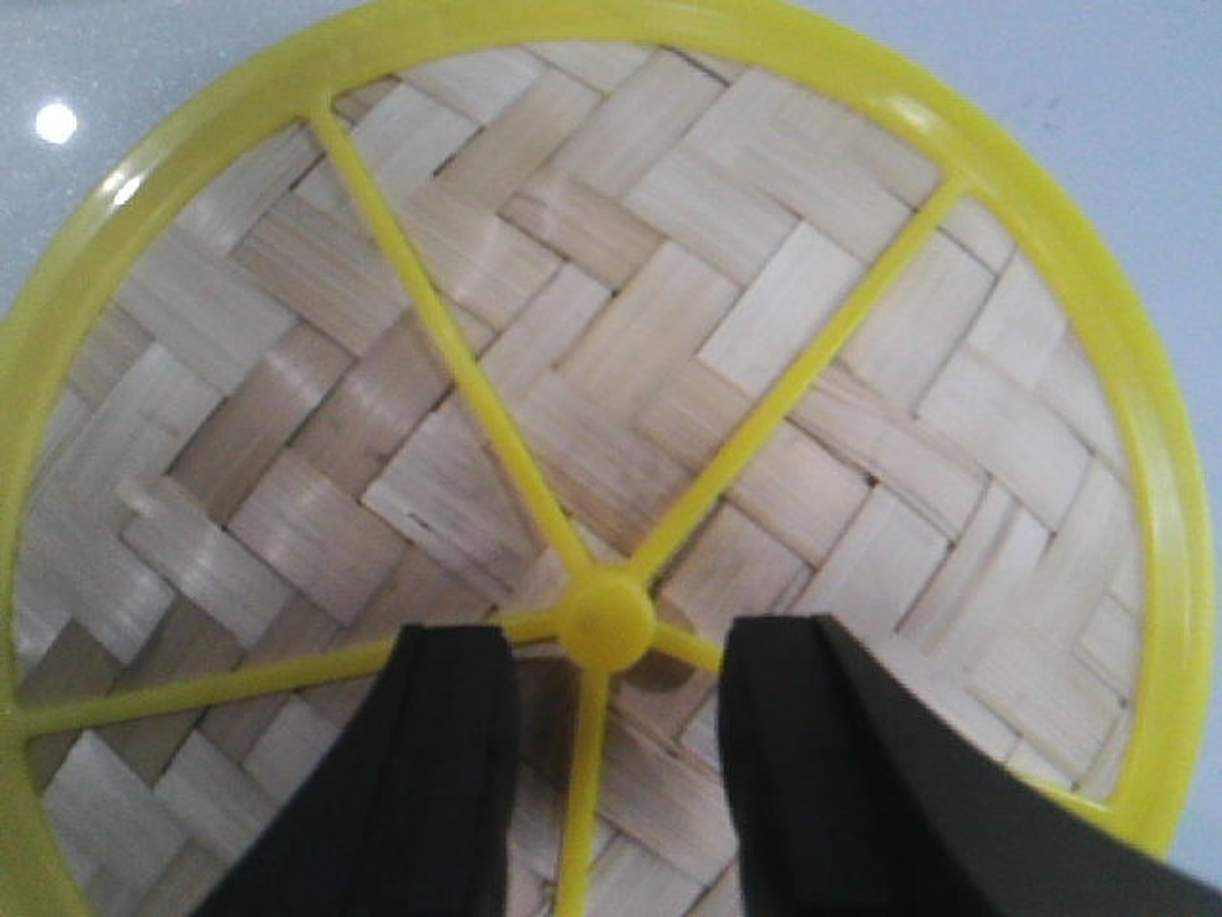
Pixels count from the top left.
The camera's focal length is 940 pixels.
Give the depth of the small yellow hub at x=604, y=612 relative to the camera.
A) 13 cm B) 4 cm C) 6 cm D) 9 cm
-> A
